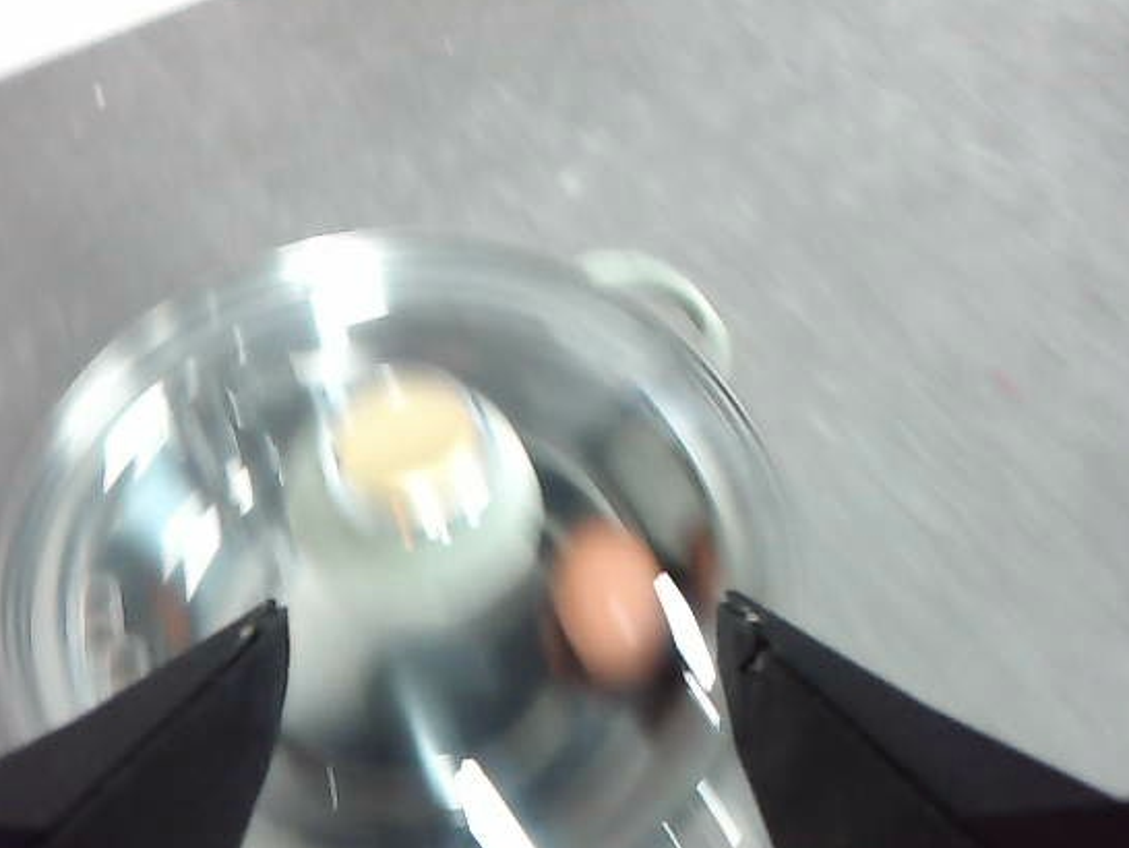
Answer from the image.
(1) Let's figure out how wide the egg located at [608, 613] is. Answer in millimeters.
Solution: 38 mm wide.
